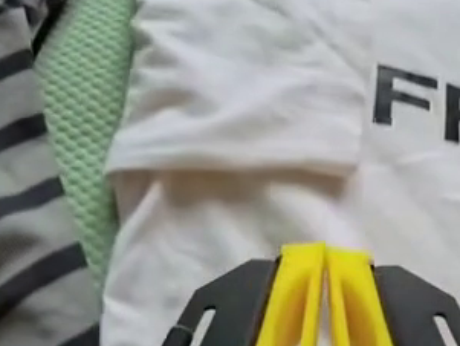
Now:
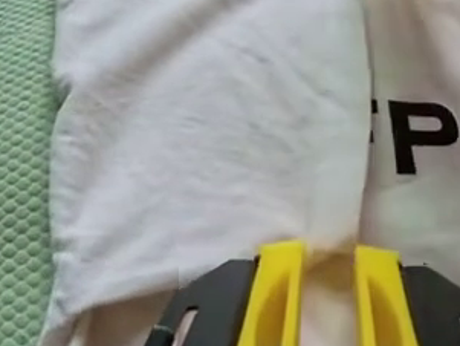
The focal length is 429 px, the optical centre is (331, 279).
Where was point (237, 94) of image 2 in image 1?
[326, 50]
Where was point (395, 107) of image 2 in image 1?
[451, 89]
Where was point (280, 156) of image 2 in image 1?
[353, 106]
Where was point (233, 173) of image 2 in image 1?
[313, 110]
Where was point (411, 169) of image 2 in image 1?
[455, 139]
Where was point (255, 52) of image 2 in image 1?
[345, 21]
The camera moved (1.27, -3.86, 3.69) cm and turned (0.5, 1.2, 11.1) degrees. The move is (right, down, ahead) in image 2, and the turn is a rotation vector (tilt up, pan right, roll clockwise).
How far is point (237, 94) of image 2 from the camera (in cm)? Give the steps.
In image 1: (326, 50)
Lens distortion: too large to triangulate
Depth by eye ≈ 19.9 cm
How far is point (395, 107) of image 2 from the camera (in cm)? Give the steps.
In image 1: (451, 89)
Lens distortion: too large to triangulate
Depth by eye ≈ 21.2 cm
